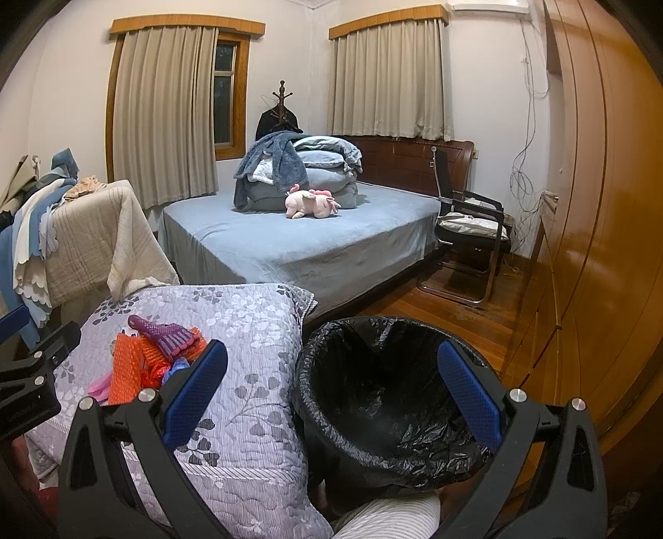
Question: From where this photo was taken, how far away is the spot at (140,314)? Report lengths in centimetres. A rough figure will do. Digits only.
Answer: 50

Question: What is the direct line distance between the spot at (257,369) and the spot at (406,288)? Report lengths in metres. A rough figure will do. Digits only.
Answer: 1.38

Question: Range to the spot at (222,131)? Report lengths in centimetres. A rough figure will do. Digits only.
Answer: 246

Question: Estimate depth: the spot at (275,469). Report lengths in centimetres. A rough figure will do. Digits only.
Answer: 24

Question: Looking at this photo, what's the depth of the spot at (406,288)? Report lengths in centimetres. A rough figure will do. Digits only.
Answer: 163

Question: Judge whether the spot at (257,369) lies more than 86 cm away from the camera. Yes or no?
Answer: no

